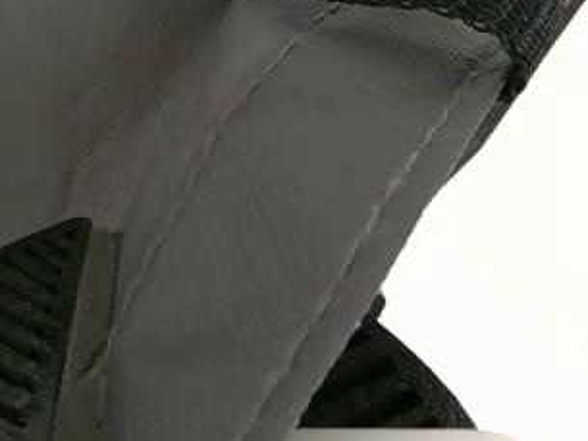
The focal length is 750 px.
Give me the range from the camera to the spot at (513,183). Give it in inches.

I'd say 17.5 in.

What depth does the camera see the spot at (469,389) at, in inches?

Approximately 16.1 in.

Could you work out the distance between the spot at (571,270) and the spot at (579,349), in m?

~0.043 m

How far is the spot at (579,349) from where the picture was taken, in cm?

The spot at (579,349) sits about 44.3 cm away.

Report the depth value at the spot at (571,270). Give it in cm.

Looks like 45.1 cm.

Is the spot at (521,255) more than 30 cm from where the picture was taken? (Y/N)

Y

